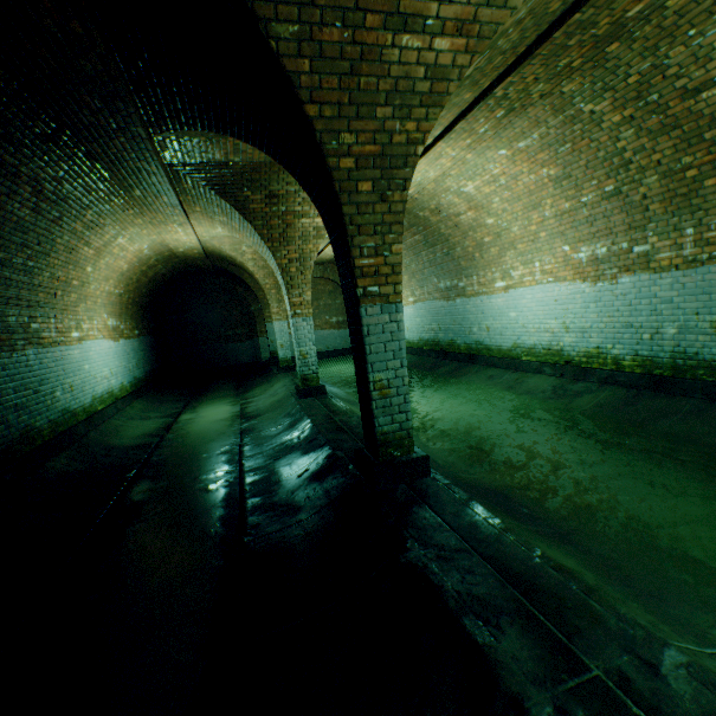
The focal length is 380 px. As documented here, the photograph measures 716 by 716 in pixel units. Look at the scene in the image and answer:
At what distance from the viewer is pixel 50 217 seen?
19.8 feet

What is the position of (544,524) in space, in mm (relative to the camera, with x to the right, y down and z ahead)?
(1635, 1466, 3318)

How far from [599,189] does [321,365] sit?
13.7 metres

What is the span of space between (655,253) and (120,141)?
763cm

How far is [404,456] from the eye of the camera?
12.8 ft

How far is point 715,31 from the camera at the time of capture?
3.91m

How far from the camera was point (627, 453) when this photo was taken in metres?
4.99

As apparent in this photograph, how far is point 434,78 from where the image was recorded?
3.15m

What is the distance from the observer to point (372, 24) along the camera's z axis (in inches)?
109

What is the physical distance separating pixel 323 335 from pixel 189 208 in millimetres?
11318

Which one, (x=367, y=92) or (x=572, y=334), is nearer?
(x=367, y=92)

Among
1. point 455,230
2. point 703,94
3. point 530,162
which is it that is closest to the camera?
point 703,94

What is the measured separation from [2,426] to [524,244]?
968cm

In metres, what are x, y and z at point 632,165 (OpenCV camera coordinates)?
(3.95, -2.77, 5.57)

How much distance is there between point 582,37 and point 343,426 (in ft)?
17.9

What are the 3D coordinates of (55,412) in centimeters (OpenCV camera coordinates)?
(-553, 101, 680)

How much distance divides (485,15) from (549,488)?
4301 mm

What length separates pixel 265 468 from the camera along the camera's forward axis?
18.2 feet

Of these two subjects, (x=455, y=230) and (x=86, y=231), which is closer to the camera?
(x=86, y=231)

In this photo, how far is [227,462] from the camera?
252 inches

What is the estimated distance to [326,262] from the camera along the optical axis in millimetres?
17455

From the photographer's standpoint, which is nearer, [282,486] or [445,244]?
[282,486]

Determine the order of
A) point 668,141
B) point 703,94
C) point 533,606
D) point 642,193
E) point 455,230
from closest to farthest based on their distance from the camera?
1. point 533,606
2. point 703,94
3. point 668,141
4. point 642,193
5. point 455,230
